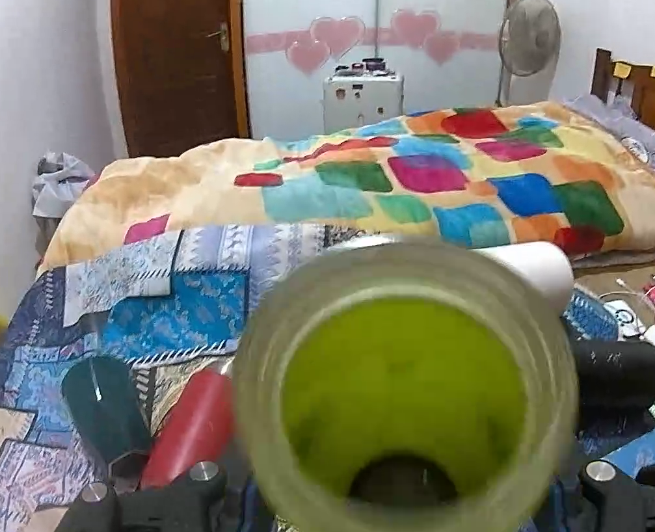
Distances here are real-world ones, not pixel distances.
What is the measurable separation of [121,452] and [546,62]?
2052 millimetres

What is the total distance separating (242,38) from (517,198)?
5.515 feet

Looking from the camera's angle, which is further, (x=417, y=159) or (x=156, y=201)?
(x=417, y=159)

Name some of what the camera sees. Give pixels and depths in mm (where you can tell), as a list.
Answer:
- green cup (407,399)
- dark teal cup (103,412): 262 mm
- red flask (188,431): 244 mm

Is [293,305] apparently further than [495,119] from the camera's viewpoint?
No

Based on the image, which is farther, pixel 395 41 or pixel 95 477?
pixel 395 41

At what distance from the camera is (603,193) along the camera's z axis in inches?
29.38

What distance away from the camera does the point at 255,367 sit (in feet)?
0.279

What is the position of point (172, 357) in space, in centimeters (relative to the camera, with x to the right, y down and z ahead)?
(-16.6, 9.2, 39.1)

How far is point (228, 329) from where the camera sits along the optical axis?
21.12 inches

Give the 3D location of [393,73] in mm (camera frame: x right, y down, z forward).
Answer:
(274, -914, 1719)

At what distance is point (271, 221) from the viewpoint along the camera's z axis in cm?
61.6

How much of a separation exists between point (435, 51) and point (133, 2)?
1.979 meters

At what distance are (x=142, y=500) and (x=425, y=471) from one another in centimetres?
9.2

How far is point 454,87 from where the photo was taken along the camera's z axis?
6.621 feet

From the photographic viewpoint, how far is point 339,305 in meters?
0.084

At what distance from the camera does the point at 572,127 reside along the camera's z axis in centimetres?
100.3

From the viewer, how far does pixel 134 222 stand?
2.205 ft
